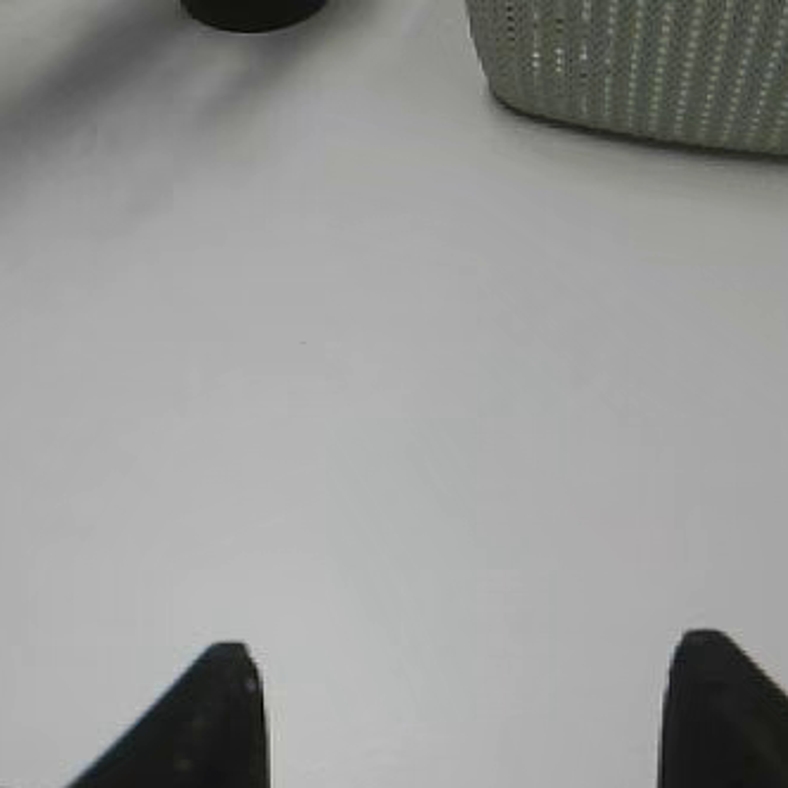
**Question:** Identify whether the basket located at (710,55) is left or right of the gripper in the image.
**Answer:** Right.

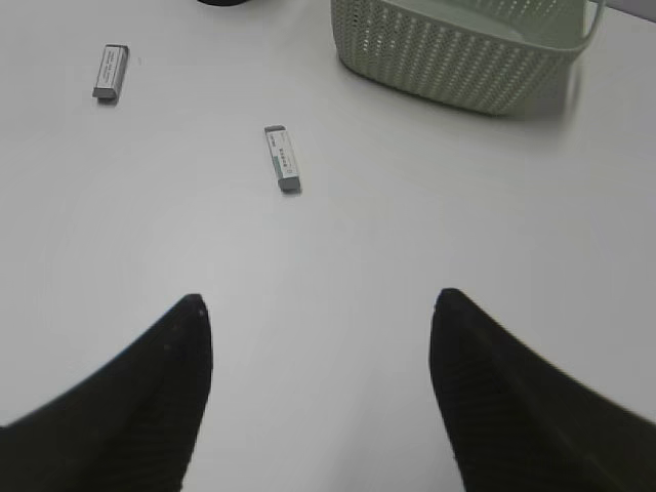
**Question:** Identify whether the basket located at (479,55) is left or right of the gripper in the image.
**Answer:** Right.

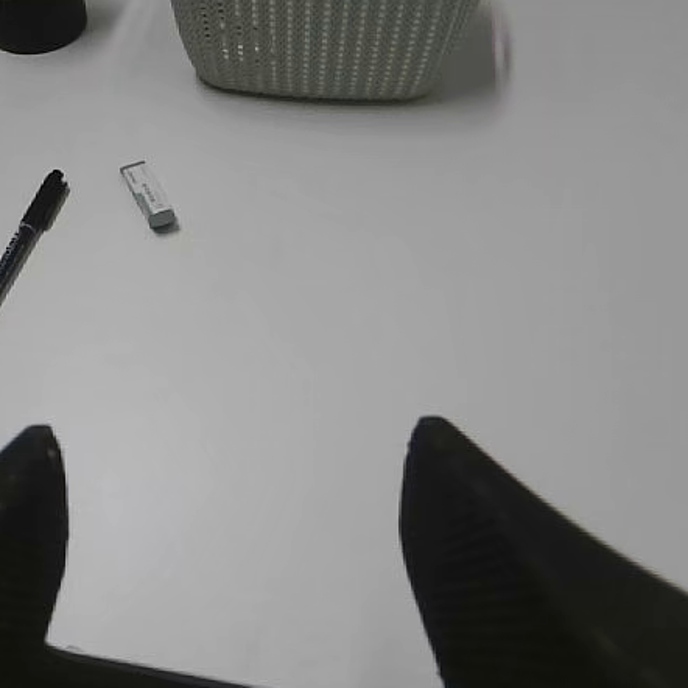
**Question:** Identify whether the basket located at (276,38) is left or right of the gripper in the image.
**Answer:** Right.

